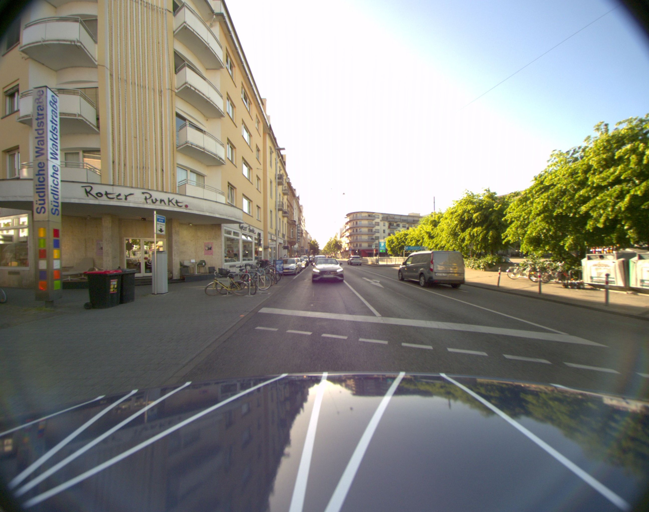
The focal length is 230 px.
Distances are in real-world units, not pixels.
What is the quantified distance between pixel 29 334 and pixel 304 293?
7305 mm

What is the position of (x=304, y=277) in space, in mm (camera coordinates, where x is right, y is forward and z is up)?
(-1581, 17036, -1418)

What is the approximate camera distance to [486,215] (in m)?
20.0

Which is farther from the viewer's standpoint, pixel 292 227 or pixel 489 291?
pixel 292 227

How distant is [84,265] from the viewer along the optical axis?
11.7m

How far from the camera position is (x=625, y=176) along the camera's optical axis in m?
8.71

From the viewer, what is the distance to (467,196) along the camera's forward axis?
24175 mm

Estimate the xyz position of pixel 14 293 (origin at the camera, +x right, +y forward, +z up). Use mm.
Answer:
(-13246, 9714, -1484)

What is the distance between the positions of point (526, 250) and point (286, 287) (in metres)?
13.6

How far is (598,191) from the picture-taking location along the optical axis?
989 centimetres

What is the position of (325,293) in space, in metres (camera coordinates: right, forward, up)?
(-0.02, 9.44, -1.45)

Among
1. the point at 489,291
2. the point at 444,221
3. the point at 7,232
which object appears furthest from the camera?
the point at 444,221

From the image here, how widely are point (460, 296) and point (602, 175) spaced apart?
8.44m

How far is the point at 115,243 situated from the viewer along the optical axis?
11.3 meters

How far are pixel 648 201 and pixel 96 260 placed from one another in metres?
24.5

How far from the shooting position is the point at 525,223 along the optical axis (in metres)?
14.0

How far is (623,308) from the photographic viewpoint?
723cm

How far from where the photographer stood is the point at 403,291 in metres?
10.1

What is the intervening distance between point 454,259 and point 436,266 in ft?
2.44

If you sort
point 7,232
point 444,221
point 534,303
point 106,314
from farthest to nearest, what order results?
point 444,221, point 7,232, point 534,303, point 106,314

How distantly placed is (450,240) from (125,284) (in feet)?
87.3

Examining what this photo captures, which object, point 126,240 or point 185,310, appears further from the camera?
point 126,240

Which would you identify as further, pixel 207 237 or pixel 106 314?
pixel 207 237
